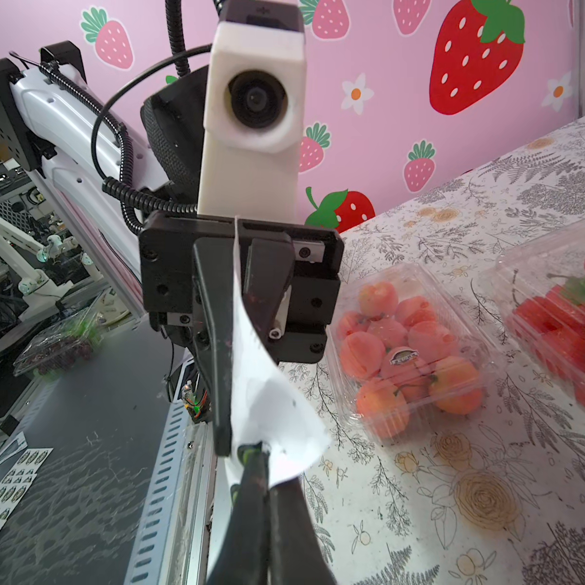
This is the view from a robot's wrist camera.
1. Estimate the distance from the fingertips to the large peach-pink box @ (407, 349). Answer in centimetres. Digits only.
24.9
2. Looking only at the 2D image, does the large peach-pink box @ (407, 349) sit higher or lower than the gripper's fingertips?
higher
